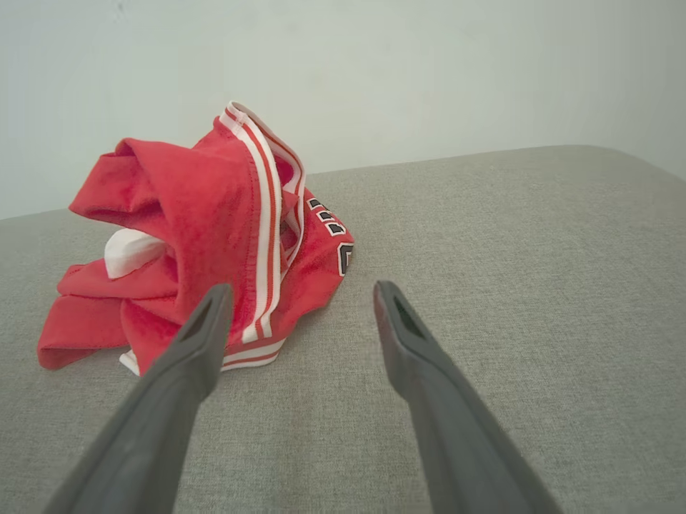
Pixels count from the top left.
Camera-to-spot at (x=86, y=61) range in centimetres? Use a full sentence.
The scene depth at the spot at (x=86, y=61) is 56.6 cm.
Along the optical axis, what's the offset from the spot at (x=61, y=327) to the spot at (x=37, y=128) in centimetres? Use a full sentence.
Subtracting the depth of the spot at (x=61, y=327) from that of the spot at (x=37, y=128) gives 39.7 cm.
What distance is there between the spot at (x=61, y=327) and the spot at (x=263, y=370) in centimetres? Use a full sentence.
Measured in 3D, the distance from the spot at (x=61, y=327) to the spot at (x=263, y=370) is 14.5 cm.
